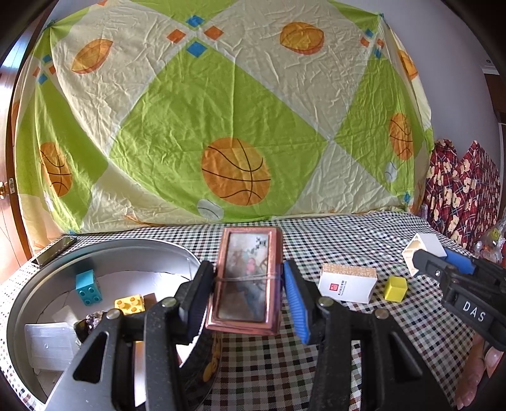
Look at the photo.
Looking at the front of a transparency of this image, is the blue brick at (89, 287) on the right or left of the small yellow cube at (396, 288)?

left

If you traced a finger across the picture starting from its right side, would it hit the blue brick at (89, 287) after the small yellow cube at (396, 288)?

yes

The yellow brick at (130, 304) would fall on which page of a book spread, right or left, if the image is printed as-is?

left

